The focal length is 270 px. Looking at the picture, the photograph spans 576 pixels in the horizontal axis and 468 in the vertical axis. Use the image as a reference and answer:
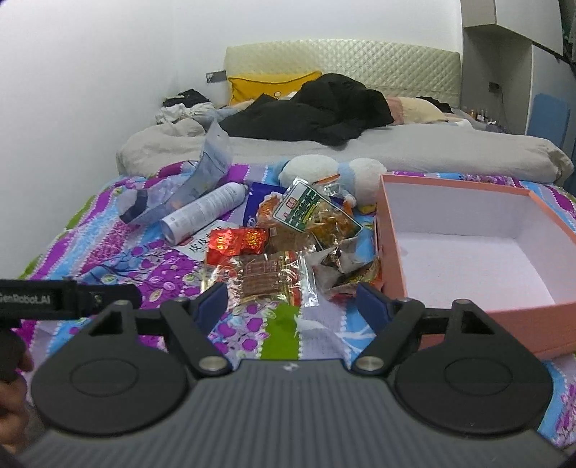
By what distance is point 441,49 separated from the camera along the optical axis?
59.07 inches

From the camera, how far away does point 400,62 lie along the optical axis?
5.179 ft

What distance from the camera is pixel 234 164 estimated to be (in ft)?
2.252

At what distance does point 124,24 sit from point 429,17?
2.149 meters

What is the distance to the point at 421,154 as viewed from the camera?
26.44 inches

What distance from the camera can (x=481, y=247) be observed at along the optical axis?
1.383 ft

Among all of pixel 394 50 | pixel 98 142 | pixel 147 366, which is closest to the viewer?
pixel 147 366

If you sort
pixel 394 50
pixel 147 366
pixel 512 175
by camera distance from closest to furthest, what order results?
pixel 147 366 → pixel 512 175 → pixel 394 50

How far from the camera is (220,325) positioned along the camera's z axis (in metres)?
0.321

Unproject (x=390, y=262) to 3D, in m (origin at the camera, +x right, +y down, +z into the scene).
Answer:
(0.114, 0.046, 0.293)

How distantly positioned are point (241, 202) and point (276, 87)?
138.2cm

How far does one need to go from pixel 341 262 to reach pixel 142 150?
31.32 inches

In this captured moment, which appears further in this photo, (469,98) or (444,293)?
(469,98)

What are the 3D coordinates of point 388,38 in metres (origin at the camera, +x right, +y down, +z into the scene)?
(0.727, -1.376, 1.552)

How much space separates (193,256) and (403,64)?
193.2 cm

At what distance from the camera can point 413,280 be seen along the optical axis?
377 mm

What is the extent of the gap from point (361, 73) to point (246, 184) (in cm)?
155.1

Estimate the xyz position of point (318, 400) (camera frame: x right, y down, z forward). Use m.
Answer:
(0.005, 0.036, 0.045)

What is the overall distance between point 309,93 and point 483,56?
1.749 m

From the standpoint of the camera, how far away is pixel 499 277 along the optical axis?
1.151 feet

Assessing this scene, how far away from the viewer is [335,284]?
37.9cm

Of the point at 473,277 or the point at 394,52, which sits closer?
the point at 473,277
